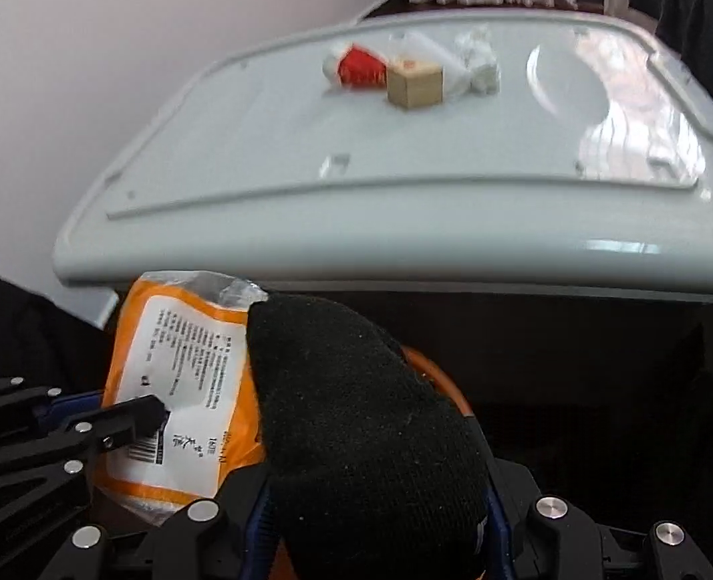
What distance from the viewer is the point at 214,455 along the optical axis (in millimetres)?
177

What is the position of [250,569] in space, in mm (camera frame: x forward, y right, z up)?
(61, -21, -51)

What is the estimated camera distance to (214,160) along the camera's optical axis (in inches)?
13.66

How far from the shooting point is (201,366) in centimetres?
19.3

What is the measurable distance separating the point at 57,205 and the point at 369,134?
23.19 inches

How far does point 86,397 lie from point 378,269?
0.162m

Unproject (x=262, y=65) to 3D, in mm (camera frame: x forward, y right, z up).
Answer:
(497, -132, 312)

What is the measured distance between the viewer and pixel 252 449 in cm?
18.2

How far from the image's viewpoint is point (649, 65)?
30.4 centimetres

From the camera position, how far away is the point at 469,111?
0.295 metres

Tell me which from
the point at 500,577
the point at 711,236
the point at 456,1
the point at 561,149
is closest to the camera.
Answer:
the point at 500,577

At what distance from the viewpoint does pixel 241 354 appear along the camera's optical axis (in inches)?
8.13

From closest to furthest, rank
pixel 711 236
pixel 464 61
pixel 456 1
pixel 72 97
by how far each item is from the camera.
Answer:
pixel 711 236, pixel 464 61, pixel 72 97, pixel 456 1

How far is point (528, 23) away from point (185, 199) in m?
0.452

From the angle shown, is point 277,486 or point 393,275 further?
point 393,275

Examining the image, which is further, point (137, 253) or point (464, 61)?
point (464, 61)

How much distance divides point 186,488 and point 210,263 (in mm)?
141

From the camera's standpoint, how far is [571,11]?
4.709 feet

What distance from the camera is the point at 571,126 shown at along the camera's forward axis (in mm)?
257

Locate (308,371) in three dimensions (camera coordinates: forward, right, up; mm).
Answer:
(95, -11, -19)

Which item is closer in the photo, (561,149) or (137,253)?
(561,149)

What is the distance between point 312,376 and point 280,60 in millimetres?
526

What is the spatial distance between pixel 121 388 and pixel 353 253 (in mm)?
139
